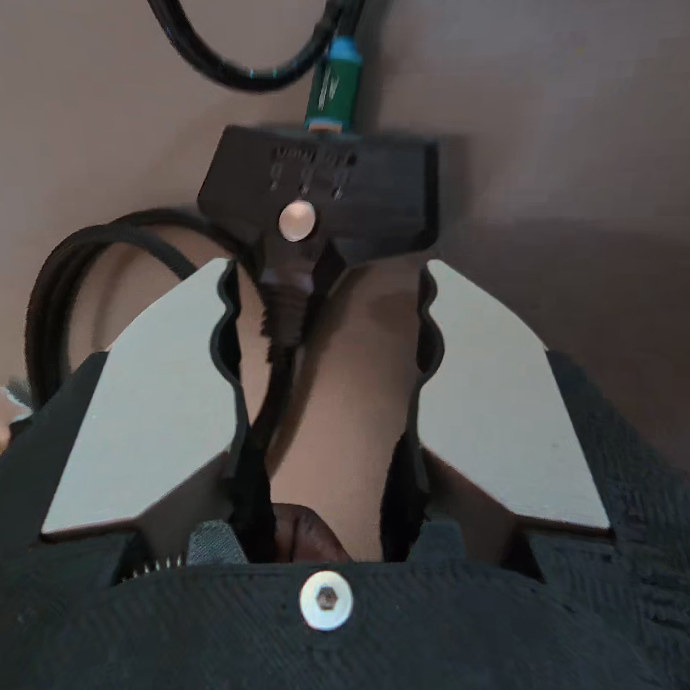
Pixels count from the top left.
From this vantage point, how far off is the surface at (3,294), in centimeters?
23.0 cm
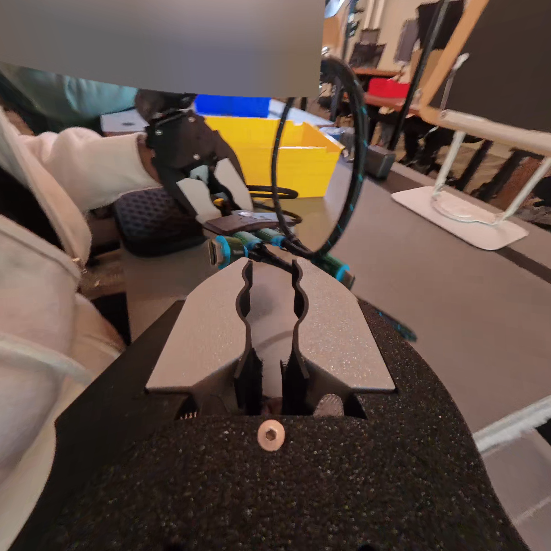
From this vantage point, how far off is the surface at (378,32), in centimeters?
281.5 cm
